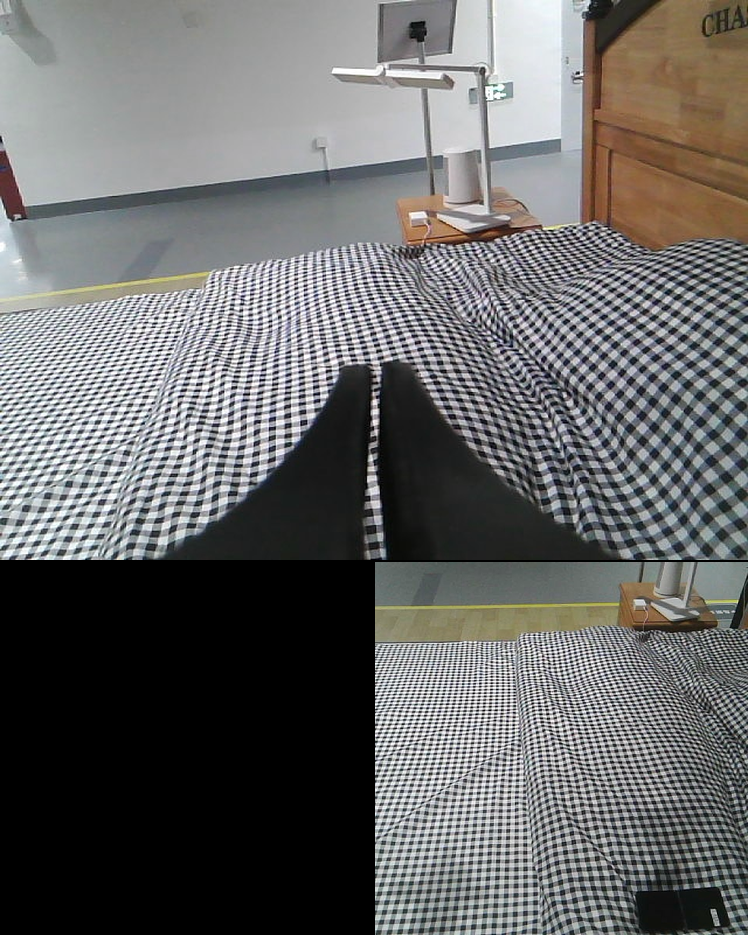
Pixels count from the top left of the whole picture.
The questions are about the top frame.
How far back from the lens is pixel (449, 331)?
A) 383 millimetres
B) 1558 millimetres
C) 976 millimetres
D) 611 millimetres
C
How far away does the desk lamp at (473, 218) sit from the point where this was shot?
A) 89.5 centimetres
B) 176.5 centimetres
B
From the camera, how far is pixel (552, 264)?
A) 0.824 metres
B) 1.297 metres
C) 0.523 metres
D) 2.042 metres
B
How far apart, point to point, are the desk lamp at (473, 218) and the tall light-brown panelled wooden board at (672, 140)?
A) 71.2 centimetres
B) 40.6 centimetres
A
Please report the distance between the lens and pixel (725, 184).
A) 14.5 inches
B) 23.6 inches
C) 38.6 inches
C
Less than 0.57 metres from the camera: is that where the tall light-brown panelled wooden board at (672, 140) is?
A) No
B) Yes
A
